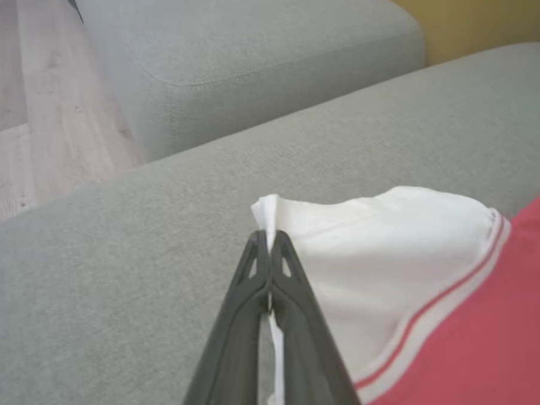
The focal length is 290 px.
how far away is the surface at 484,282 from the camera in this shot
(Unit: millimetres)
174 millimeters
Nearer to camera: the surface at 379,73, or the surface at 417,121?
The surface at 417,121
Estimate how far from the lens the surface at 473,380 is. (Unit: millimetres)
145 millimeters
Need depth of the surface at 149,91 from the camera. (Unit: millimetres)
420 millimeters
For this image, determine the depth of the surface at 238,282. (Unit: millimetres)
79 millimeters
